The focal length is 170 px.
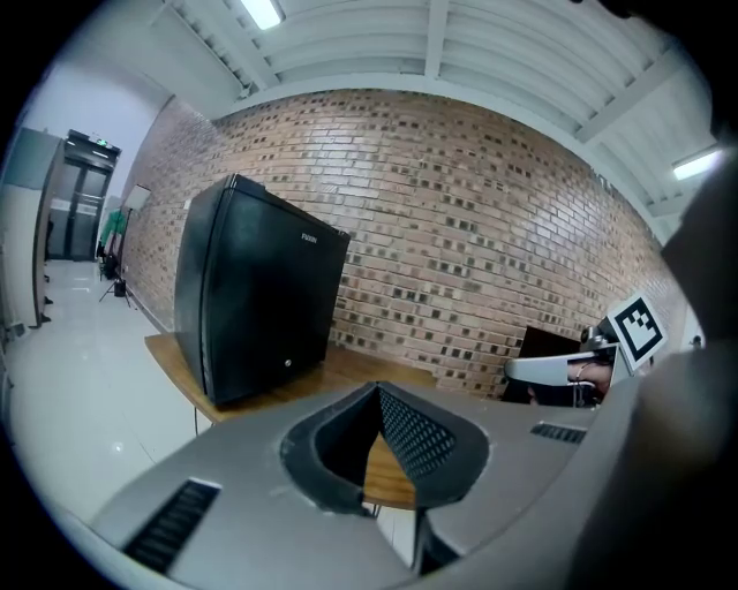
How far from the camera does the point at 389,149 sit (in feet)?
2.847

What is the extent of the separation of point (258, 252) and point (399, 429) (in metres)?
0.375

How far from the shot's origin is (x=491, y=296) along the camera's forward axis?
0.833 meters

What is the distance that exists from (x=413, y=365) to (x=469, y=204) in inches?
37.01

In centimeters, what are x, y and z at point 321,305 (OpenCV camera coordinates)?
(-16.8, 5.5, 54.7)

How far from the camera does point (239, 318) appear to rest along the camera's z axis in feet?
0.999

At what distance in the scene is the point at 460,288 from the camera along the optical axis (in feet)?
2.799

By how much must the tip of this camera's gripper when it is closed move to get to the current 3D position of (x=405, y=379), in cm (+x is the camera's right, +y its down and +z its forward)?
(12.1, 31.2, 53.7)

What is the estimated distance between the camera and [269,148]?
96.0 centimetres

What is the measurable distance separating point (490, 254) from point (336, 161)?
1.039 meters

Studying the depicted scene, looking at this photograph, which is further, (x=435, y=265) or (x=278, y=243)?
(x=435, y=265)

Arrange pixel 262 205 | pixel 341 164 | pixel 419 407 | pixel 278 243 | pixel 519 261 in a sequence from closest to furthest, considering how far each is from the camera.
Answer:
pixel 419 407 < pixel 262 205 < pixel 278 243 < pixel 519 261 < pixel 341 164

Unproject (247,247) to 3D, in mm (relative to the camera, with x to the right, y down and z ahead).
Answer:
(-244, -81, 291)

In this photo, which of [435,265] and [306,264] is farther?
[435,265]

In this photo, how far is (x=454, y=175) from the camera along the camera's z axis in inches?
32.71

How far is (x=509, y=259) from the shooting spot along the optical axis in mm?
813

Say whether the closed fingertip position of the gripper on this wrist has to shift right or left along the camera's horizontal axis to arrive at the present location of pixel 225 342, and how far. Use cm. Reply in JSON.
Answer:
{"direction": "left", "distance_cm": 30.7}

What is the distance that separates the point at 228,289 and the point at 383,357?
2.654ft

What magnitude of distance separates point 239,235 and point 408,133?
1.137m

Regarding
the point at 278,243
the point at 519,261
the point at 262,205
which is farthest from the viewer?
the point at 519,261

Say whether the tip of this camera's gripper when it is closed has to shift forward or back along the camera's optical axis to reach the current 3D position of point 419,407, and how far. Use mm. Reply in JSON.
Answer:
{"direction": "back", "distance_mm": 42}

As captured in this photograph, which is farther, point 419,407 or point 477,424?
point 419,407

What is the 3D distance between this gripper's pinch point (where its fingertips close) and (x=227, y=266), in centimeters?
33.1

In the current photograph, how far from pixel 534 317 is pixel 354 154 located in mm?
1442

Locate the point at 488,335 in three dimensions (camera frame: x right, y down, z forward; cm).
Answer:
(63.2, 25.9, 84.0)

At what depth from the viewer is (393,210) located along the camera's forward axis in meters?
0.881

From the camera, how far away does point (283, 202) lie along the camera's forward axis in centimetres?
33.7
